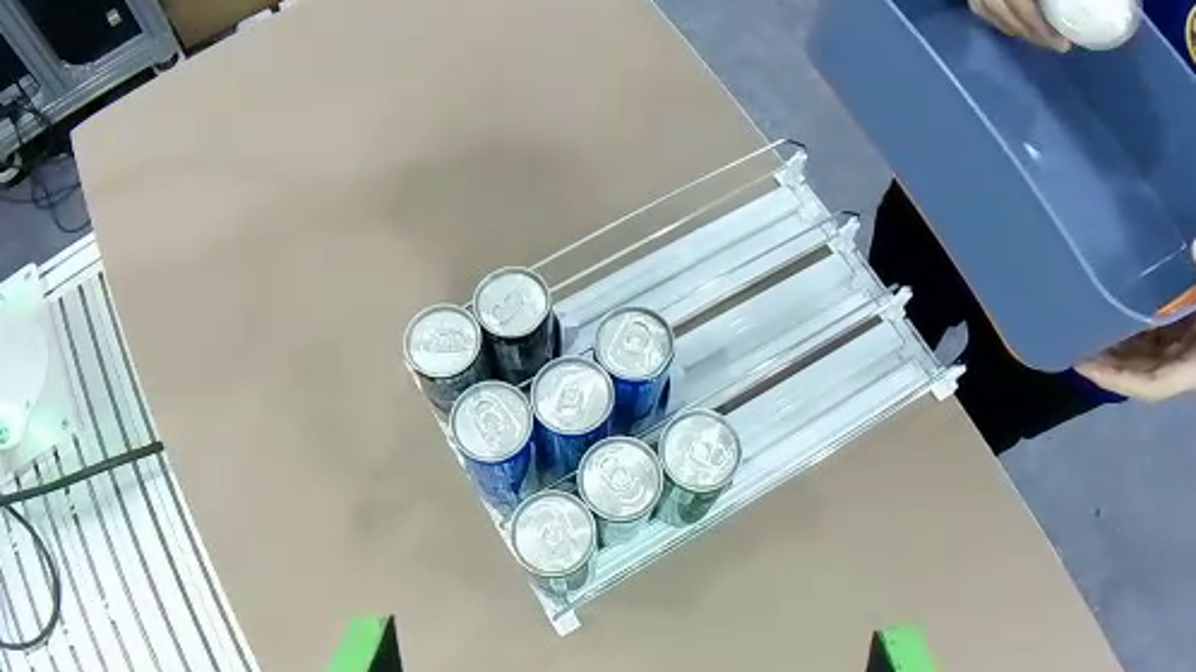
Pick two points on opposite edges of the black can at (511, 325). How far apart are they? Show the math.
Physical size ≈ 4.4 cm
Opposite edges: (489, 335), (551, 310)
Apparent size = sqrt((551 - 489)^2 + (335 - 310)^2) = 67 px
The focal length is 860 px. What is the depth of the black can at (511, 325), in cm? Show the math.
Distance = focal length * physical size / apparent size = 860 * 4.4 / 67 = 56.5 cm
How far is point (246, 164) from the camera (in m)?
0.743
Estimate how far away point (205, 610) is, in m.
0.742
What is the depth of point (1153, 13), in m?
0.468
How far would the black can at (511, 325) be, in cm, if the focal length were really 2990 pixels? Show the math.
Distance = focal length * physical size / apparent size = 2990 * 4.4 / 67 = 196.4 cm
